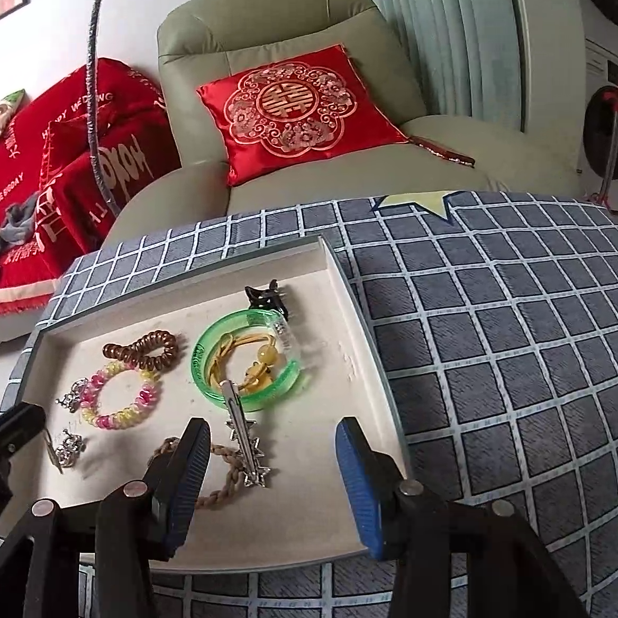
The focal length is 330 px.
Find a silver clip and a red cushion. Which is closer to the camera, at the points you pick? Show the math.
Silver clip: at (248, 452), depth: about 17.4 cm
Red cushion: at (305, 108), depth: about 58.6 cm
Comparison: 17.4 < 58.6
Answer: silver clip
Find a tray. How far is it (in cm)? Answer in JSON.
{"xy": [293, 521], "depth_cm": 15.4}
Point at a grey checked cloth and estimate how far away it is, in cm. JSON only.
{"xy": [545, 385], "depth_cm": 15.4}
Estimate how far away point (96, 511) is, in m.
0.071
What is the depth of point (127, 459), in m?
0.199
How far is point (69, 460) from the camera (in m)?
0.207
